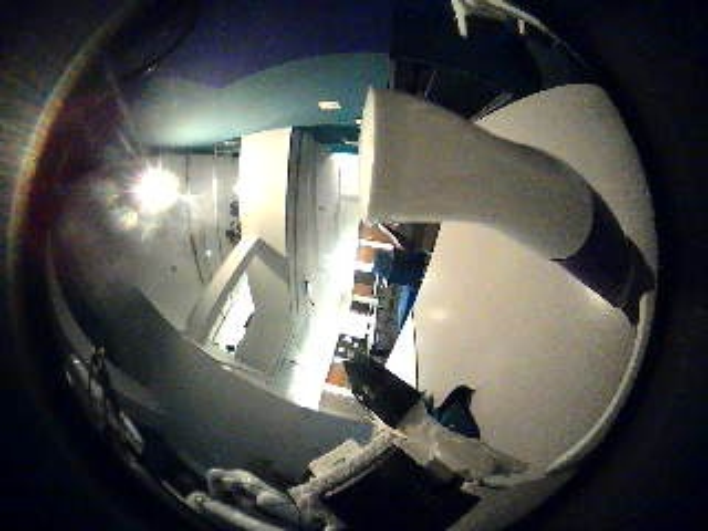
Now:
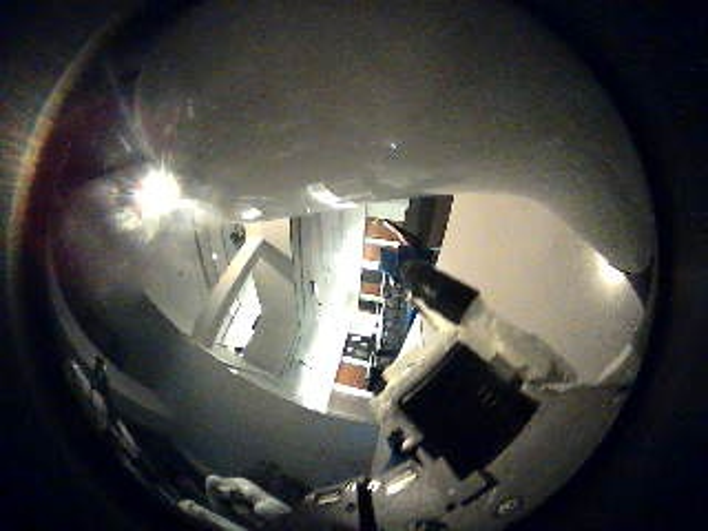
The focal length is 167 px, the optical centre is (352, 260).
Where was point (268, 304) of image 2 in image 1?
[262, 303]
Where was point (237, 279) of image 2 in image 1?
[232, 278]
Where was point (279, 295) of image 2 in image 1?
[273, 294]
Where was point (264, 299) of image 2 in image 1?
[257, 298]
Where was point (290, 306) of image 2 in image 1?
[284, 305]
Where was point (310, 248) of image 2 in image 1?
[305, 248]
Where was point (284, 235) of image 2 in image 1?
[280, 234]
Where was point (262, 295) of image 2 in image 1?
[255, 294]
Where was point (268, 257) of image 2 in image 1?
[263, 256]
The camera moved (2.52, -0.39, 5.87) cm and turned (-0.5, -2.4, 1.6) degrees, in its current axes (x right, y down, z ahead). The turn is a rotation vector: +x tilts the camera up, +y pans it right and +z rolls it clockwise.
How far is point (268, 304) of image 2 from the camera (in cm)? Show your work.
Same point in image 1: (262, 303)
Lens distortion: too large to triangulate
Depth: about 402.7 cm
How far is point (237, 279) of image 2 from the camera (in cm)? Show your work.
Same point in image 1: (232, 278)
Lens distortion: too large to triangulate
Depth: about 303.8 cm
